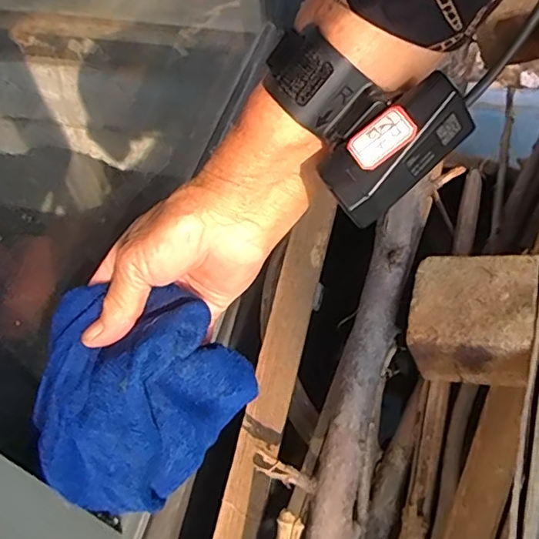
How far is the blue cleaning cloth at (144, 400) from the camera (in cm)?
31.2
